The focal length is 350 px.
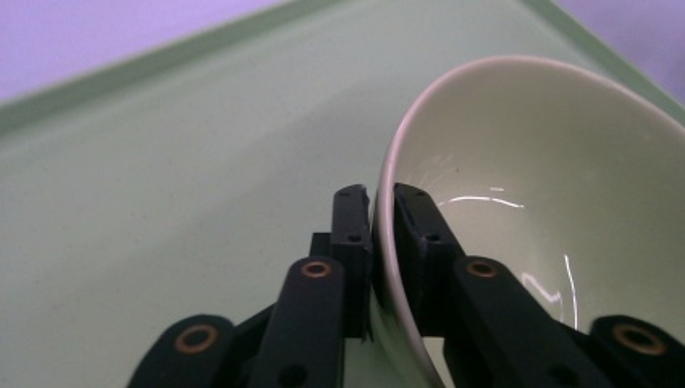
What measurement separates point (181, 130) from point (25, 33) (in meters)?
0.078

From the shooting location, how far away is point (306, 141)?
15.2 cm

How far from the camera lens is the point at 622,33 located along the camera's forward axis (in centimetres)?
26.5

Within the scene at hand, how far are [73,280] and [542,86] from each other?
0.500 ft

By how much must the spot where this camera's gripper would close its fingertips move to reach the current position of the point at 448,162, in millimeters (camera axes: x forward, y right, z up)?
(18, 30, 19)

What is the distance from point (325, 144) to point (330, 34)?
0.070m

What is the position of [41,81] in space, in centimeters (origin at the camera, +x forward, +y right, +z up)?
(13.6, -11.8, 4.4)

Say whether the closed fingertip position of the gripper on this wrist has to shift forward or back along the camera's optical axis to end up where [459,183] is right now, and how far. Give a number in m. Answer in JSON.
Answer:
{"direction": "forward", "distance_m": 0.030}

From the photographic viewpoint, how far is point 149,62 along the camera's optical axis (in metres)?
0.140

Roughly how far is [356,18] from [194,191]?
13.3 centimetres

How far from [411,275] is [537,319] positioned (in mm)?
27

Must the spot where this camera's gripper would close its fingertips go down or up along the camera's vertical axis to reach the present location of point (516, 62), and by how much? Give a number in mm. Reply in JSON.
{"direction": "up", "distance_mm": 43}

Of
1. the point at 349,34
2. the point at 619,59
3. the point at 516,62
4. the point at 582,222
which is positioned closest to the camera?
the point at 516,62

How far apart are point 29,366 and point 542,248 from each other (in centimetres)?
17.7

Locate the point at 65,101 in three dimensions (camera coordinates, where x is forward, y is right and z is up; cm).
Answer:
(12.6, -10.1, 3.4)

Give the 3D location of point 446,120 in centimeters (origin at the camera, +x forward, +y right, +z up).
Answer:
(10.3, 3.0, 2.2)

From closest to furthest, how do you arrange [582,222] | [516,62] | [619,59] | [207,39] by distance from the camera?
[516,62] → [582,222] → [207,39] → [619,59]

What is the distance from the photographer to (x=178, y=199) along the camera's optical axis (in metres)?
0.127

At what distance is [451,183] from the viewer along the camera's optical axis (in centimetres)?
14.3

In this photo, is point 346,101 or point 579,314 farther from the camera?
point 346,101

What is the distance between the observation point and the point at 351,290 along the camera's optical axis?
0.076m

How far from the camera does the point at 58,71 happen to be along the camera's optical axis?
13.9cm

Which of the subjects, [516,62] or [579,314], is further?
[579,314]

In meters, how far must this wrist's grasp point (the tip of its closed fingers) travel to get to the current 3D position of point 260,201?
0.047

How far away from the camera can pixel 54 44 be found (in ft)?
0.473

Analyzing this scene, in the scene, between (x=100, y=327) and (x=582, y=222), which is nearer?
(x=100, y=327)

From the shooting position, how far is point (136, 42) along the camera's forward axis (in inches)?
6.09
